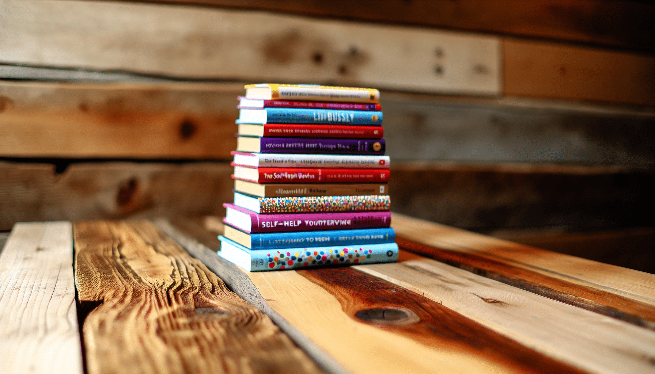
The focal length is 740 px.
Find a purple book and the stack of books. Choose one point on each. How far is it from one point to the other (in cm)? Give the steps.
Purple book: at (302, 220), depth ≈ 100.0 cm
Stack of books: at (309, 179), depth ≈ 100.7 cm
Offset across the image ≈ 5.5 cm
Depth offset = 100.7 − 100.0 = 0.7 cm
Straight-line distance = √(offset across the image² + depth offset²) = √(5.5² + 0.7²) = 5.5 cm
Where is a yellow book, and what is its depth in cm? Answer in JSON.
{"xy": [311, 92], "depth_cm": 100.7}
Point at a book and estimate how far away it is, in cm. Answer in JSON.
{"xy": [305, 256], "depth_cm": 99.3}
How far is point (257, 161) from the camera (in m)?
0.98
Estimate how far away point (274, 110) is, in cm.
98.6
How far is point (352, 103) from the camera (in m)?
1.04
